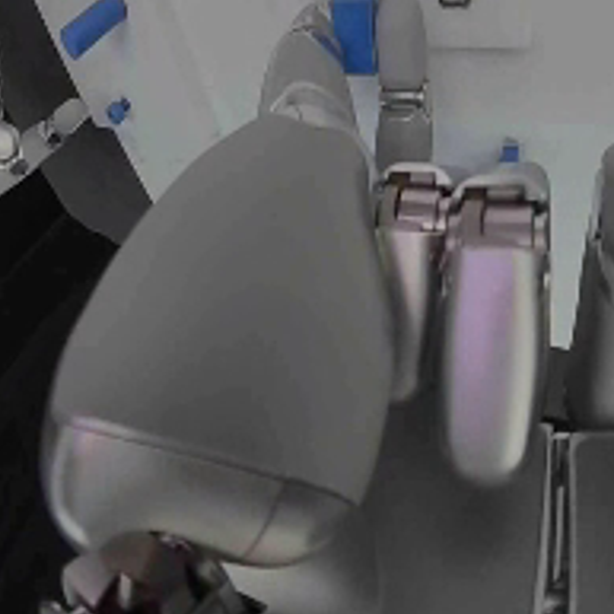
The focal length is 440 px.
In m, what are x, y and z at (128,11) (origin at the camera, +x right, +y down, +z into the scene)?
(-0.099, -0.121, 0.197)

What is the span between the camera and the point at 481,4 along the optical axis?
4.59 inches

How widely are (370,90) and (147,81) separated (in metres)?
0.14

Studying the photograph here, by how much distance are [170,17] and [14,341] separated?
3.549ft

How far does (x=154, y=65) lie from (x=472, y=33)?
17.3 centimetres

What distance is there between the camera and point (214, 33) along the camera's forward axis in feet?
0.63

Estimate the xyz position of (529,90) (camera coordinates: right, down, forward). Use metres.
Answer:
(0.082, -0.058, 0.136)

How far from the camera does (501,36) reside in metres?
0.12

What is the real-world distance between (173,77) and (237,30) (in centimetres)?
5.0

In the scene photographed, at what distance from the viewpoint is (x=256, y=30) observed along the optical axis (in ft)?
0.58

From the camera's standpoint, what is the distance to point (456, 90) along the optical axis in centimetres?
15.1

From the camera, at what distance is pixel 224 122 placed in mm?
234

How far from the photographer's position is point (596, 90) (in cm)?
12.1

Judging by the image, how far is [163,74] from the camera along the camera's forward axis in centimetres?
21.7

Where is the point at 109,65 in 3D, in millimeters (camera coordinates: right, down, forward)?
(-126, -113, 235)

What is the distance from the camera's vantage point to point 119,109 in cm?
24.9
